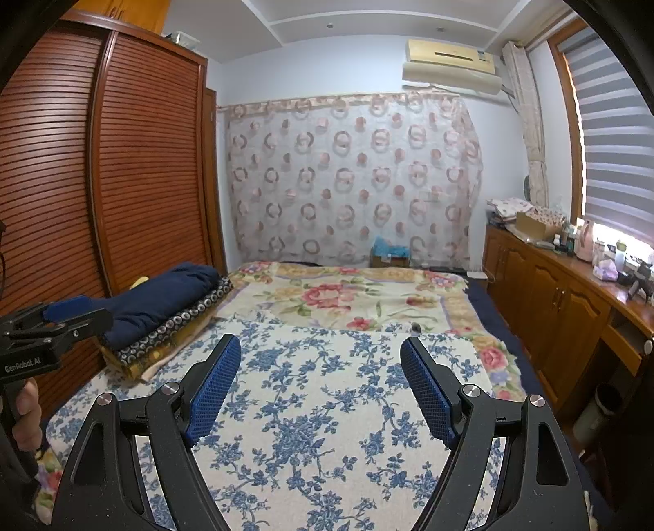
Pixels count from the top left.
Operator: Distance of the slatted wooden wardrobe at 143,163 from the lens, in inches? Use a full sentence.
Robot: Looking through the camera, the slatted wooden wardrobe at 143,163 is about 32.5 inches away.
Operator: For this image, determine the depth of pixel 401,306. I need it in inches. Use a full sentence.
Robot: Looking through the camera, pixel 401,306 is about 43.6 inches away.
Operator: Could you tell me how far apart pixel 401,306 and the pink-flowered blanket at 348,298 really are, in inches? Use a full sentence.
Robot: The real-world distance between pixel 401,306 and the pink-flowered blanket at 348,298 is approximately 10.1 inches.
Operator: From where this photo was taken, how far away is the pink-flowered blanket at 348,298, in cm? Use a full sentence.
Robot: Relative to the camera, the pink-flowered blanket at 348,298 sits at a depth of 120.4 centimetres.
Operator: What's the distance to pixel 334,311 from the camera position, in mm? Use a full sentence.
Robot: The z-distance from the camera to pixel 334,311 is 1098 millimetres.
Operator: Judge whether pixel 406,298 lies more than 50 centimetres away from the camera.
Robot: Yes.
